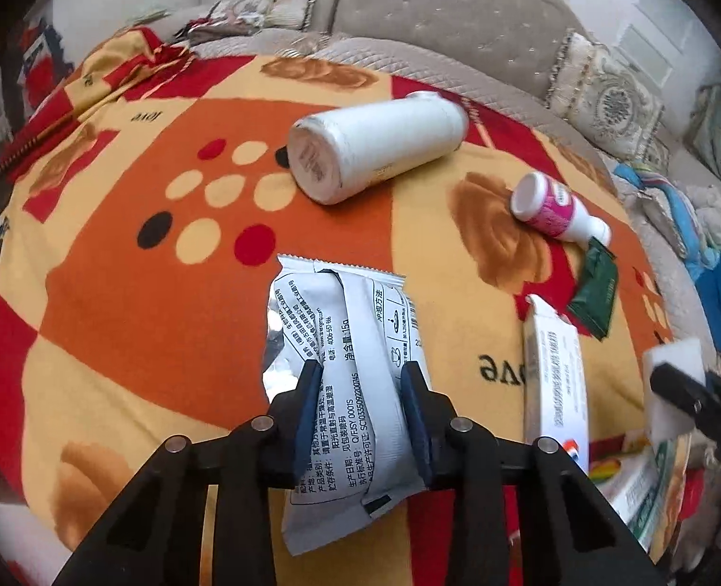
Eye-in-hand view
Of the point at x=527, y=495 and the point at x=541, y=415, which has the smaller depth? -> Going with the point at x=527, y=495.
Depth-wise, which is further back, the point at x=315, y=431 or the point at x=183, y=227? -> The point at x=183, y=227 is further away.
Relative to the camera, is the point at x=130, y=391 farther off than the point at x=409, y=99? -> No
Can you tell how far the point at x=299, y=309 is from the camera? -> About 12.7 cm.
Determine the distance from the point at x=130, y=391 to the point at x=541, y=415. -> Somewhere around 22.6 cm.
From the point at x=409, y=99, how far is the point at x=527, y=495? -> Close to 26.1 cm.
